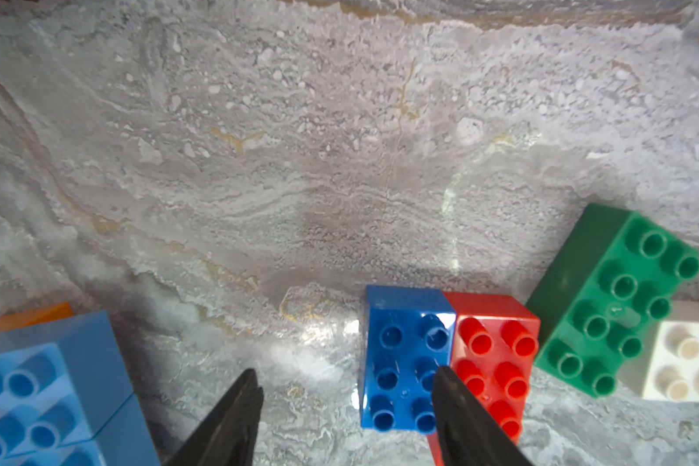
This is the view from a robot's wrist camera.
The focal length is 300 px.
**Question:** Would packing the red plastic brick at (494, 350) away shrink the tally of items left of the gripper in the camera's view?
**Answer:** no

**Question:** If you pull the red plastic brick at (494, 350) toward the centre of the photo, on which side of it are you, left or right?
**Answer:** left

